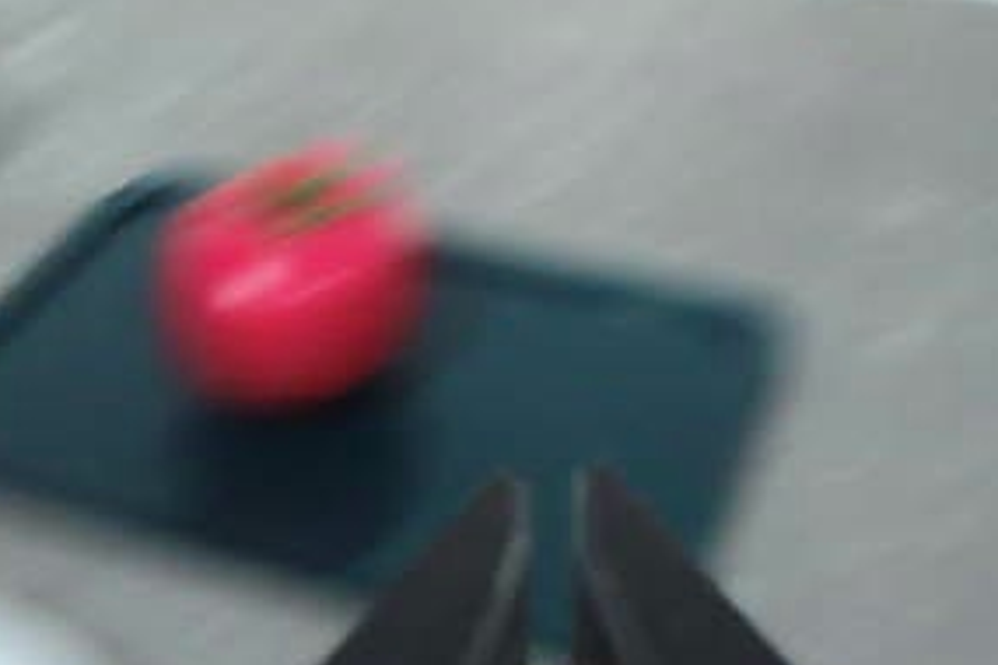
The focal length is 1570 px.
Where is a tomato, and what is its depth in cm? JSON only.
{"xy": [292, 271], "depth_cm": 46.6}
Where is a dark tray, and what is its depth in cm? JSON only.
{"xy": [551, 369], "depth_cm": 52.3}
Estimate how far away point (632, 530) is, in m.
0.11
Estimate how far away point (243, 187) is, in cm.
48.9
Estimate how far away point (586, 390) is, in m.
0.51
